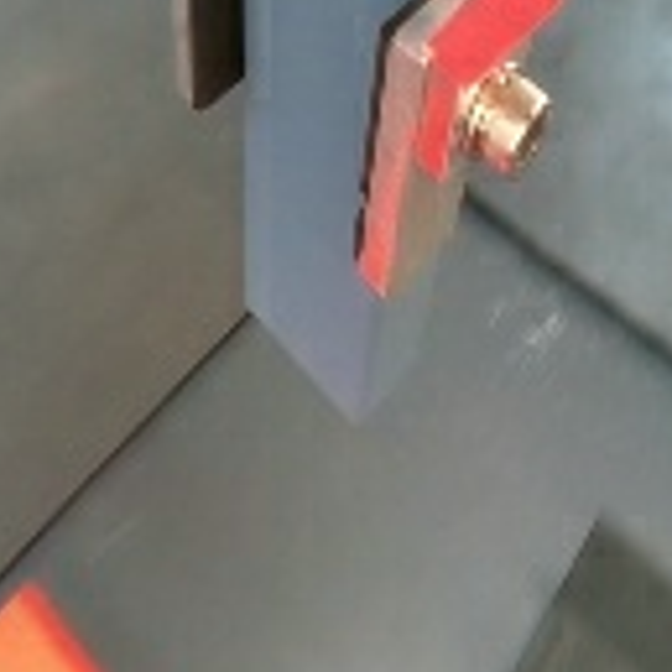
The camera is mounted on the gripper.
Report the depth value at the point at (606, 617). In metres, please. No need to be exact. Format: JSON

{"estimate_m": 0.41}

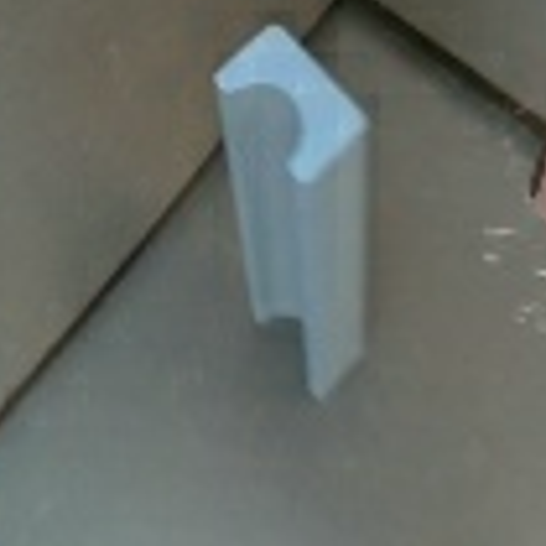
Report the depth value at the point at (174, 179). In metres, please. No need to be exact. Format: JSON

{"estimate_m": 0.32}

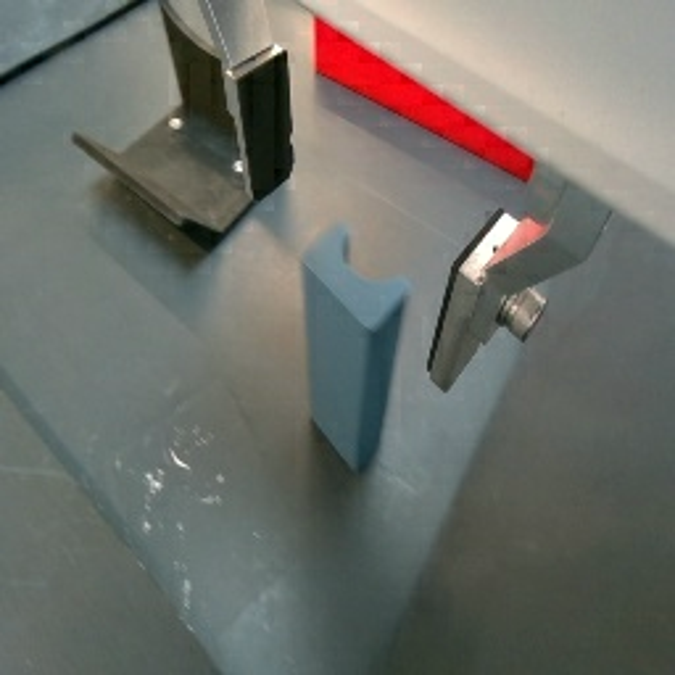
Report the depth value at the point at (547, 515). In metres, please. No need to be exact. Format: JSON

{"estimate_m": 0.17}

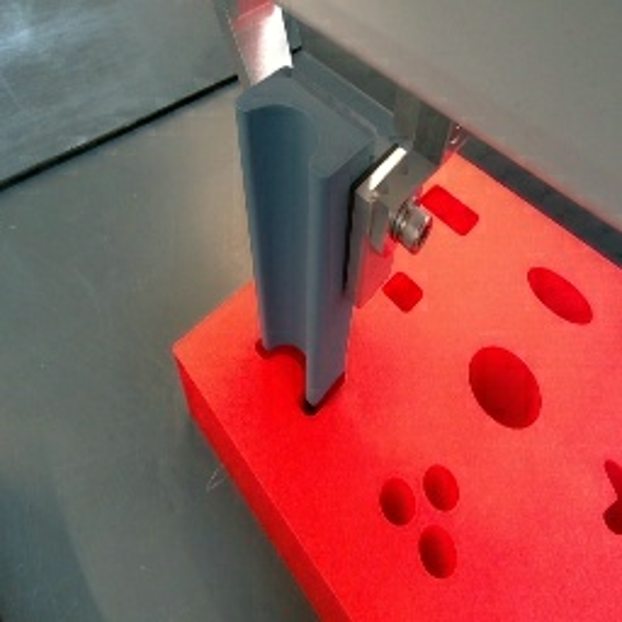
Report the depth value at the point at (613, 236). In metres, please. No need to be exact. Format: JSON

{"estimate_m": 0.29}

